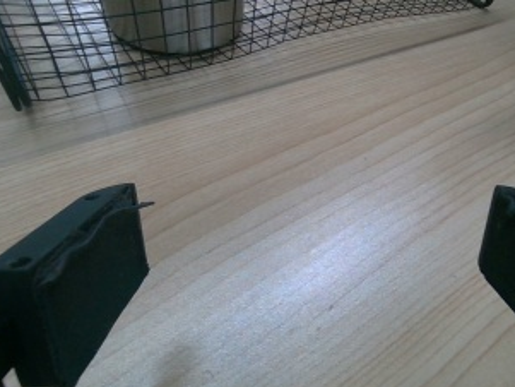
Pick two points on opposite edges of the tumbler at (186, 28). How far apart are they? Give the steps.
Physical size ≈ 7.7 cm
Opposite edges: (110, 28), (238, 28)
Size in pixels = 238 - 110 = 128 px
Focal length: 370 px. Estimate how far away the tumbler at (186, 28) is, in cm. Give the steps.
Depth = focal length * physical size / size in pixels = 370 * 7.7 / 128 = 22.3 cm
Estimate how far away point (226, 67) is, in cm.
22.6
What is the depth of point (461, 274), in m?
0.157
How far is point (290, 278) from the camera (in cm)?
14.6
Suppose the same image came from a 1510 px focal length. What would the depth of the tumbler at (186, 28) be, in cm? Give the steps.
Depth = focal length * physical size / size in pixels = 1510 * 7.7 / 128 = 90.8 cm
